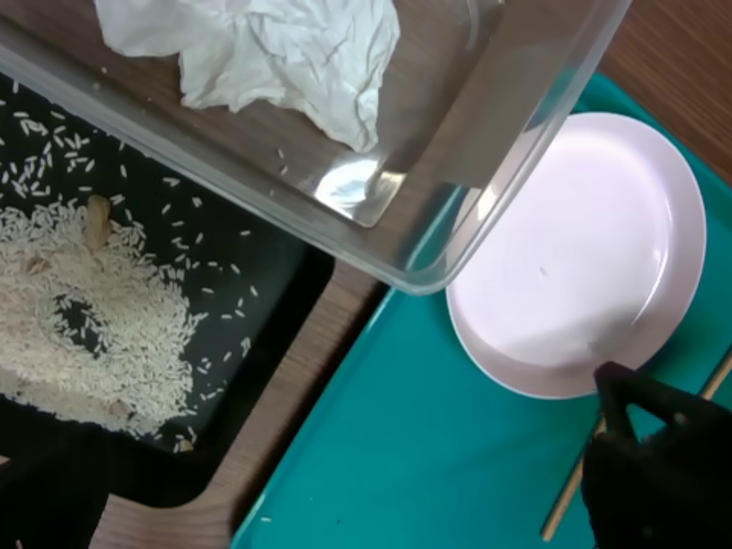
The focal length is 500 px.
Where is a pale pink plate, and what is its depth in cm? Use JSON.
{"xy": [577, 261], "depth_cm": 33.8}
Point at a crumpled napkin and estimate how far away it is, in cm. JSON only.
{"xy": [272, 55], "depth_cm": 26.0}
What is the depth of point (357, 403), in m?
0.329
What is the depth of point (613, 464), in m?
0.086
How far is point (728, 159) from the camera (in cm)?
34.9
